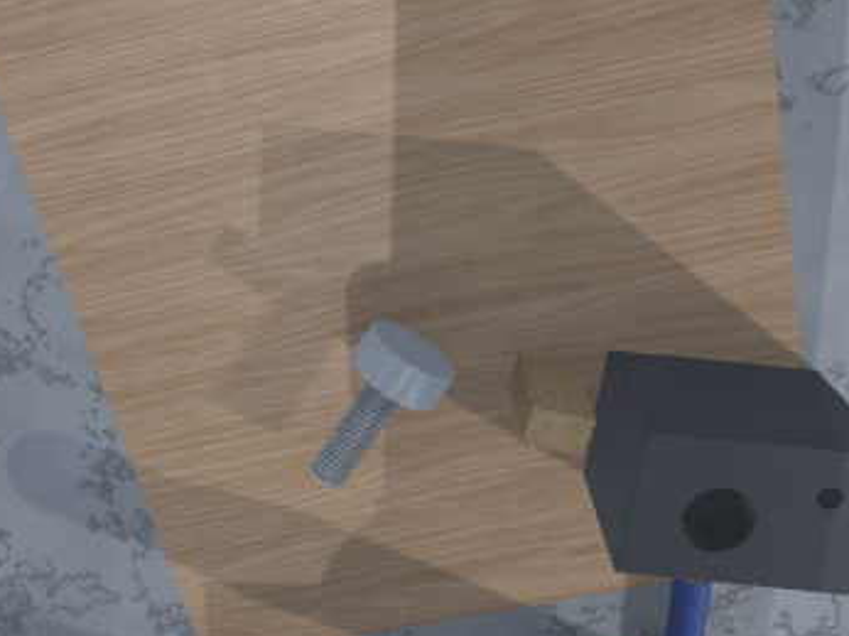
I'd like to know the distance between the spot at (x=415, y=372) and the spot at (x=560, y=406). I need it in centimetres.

5.4

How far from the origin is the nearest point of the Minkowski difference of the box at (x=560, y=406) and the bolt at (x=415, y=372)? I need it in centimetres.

2.5

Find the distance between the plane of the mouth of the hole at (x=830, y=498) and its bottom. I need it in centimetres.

0.4

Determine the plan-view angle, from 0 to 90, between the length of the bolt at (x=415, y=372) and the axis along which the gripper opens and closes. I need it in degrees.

59

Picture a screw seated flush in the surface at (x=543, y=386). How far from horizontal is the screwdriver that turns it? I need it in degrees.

0

